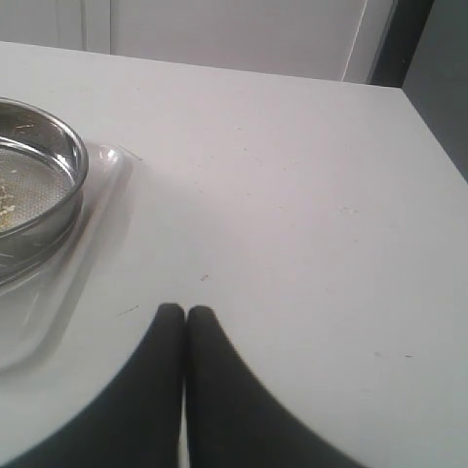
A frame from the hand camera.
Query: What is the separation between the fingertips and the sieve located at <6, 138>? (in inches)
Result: about 14.3 inches
